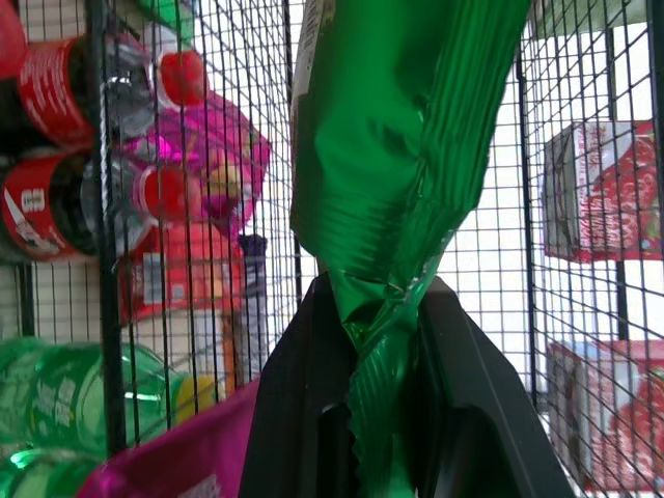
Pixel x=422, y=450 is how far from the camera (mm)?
65 mm

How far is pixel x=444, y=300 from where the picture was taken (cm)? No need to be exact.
7 cm

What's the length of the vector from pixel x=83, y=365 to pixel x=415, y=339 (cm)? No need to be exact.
21 cm

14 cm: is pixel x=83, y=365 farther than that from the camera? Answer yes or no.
yes

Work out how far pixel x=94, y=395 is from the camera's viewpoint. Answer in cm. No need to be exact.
20 cm

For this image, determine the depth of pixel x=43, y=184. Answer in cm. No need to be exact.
20 cm

